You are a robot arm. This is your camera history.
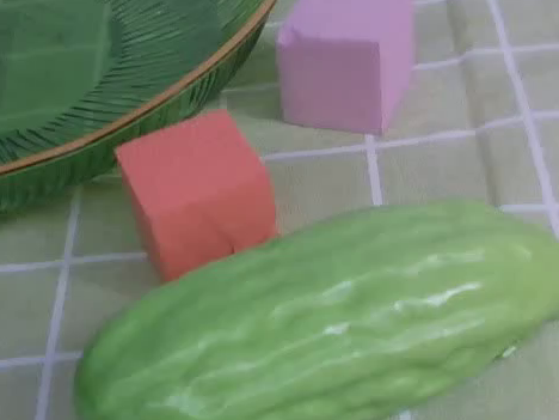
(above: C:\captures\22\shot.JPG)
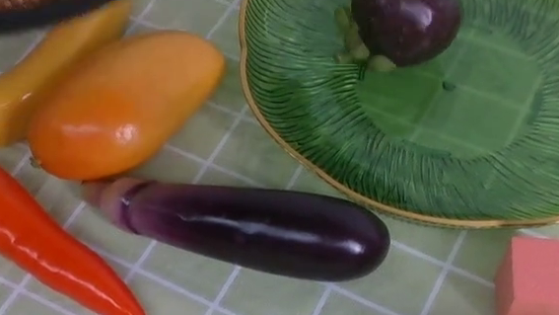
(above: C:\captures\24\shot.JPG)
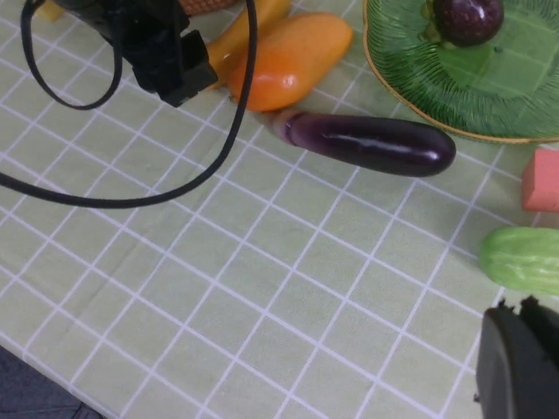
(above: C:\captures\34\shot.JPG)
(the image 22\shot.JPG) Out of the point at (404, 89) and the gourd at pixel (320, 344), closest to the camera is the gourd at pixel (320, 344).
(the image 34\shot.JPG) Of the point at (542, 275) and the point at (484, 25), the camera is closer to the point at (542, 275).
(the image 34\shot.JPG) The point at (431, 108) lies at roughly 0.46 m from the camera.
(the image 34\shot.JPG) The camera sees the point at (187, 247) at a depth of 0.44 m.
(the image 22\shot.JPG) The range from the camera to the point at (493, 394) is 0.27 m.
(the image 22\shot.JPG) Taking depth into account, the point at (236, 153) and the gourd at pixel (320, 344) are 0.08 m apart.
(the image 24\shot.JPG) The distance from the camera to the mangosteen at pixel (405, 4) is 0.50 m.
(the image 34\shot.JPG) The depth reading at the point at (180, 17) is 0.36 m.
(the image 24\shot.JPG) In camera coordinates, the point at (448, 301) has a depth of 0.46 m.
